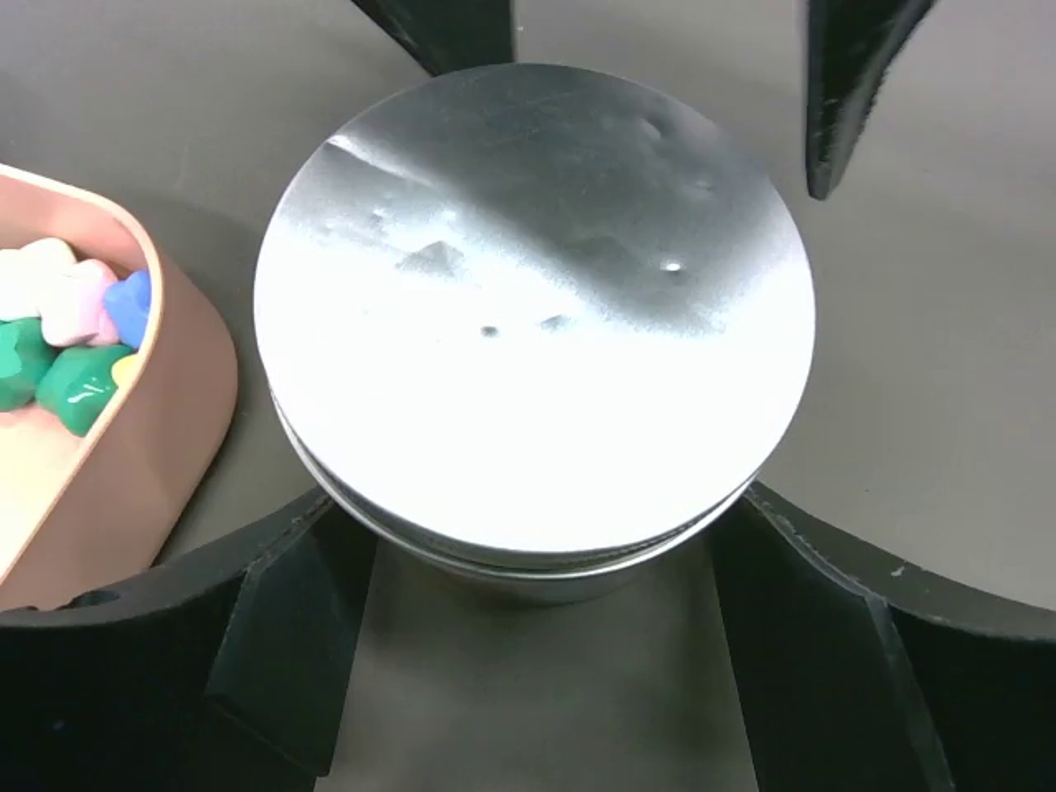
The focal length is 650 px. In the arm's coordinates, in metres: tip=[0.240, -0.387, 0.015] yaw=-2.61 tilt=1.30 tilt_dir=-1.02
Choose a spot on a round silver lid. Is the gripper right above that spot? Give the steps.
Round silver lid: pixel (533, 309)
Spot straight below the gripper: (540, 480)
Offset right in the picture ≈ 0.004 m
Offset up in the picture ≈ 0.005 m
Picture right, in the arm's axes = (cos(yaw), sin(yaw)) = (cos(-2.61), sin(-2.61)) = (-0.862, -0.507)
Picture up, in the arm's axes = (-sin(yaw), cos(yaw)) = (0.507, -0.862)
Move = offset right × picture right + offset up × picture up = 0.004 × (-0.862, -0.507) + 0.005 × (0.507, -0.862) = (-0.001, -0.006) m
Goal = tip + move = (0.240, -0.387) + (-0.001, -0.006) = (0.239, -0.393) m
Length of the move = √((-0.001)² + (-0.006)²) = 0.006 m
Lined up (within 0.02 m)? 0.006 < 0.02, so yes
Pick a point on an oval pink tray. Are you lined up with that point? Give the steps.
Oval pink tray: pixel (89, 504)
Spot straight below the gripper: (540, 480)
Offset right in the picture ≈ -0.083 m
Offset up in the picture ≈ -0.014 m
Picture right, in the arm's axes = (cos(yaw), sin(yaw)) = (cos(-2.61), sin(-2.61)) = (-0.862, -0.507)
Picture up, in the arm's axes = (-sin(yaw), cos(yaw)) = (0.507, -0.862)
Move = offset right × picture right + offset up × picture up = -0.083 × (-0.862, -0.507) + (-0.014) × (0.507, -0.862) = (0.064, 0.054) m
Goal = tip + move = (0.240, -0.387) + (0.064, 0.054) = (0.304, -0.333) m
Length of the move = √(0.064² + 0.054²) = 0.084 m
Lined up (within 0.02 m)? 0.084 ≥ 0.02, so no
